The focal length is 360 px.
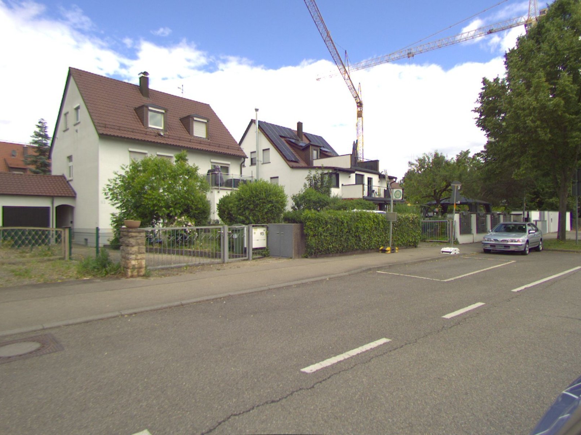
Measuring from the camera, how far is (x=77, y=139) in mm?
22930

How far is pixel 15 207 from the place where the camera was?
21.0 m

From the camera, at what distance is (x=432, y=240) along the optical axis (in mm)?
20131

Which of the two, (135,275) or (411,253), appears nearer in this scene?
(135,275)

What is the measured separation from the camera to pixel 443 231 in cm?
2091

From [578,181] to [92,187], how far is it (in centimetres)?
2790

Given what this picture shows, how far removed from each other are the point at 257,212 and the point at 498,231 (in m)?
11.2

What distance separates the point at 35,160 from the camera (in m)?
33.5

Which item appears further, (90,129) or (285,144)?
(285,144)

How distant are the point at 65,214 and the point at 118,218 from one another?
9.46m

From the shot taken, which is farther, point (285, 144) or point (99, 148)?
point (285, 144)

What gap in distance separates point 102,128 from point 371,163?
23909 mm

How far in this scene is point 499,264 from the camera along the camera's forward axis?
11.7 meters

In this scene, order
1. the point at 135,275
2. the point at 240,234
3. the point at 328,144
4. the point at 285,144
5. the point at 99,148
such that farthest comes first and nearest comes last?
the point at 328,144 > the point at 285,144 > the point at 99,148 > the point at 240,234 > the point at 135,275

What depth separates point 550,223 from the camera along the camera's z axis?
122 feet

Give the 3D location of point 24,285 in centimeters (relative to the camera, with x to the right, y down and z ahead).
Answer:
(-500, 124, 671)

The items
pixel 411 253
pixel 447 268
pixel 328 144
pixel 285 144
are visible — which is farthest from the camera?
pixel 328 144

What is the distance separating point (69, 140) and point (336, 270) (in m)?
22.4

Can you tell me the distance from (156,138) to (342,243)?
15.5 m

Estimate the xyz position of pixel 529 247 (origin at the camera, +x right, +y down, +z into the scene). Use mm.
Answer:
(11952, 1442, 18233)

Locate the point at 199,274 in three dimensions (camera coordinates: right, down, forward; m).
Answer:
(-2.16, 1.30, 8.56)

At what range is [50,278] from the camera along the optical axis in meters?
7.39

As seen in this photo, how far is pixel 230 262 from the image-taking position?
36.4ft
